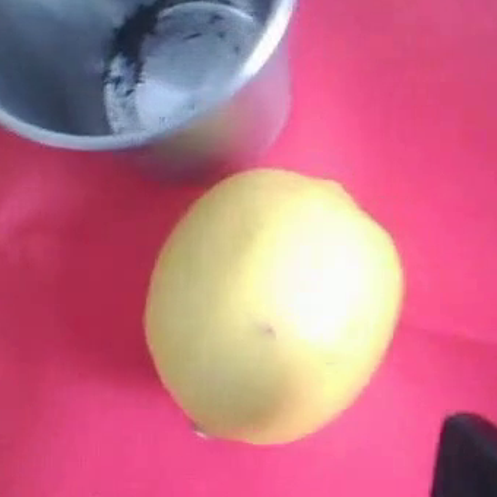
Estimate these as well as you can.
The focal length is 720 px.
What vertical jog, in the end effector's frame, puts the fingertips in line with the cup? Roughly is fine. up by 63 mm
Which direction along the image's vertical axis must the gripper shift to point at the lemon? up
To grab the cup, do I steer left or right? left
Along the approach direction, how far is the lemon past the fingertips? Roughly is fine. 34 mm
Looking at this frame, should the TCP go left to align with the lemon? no
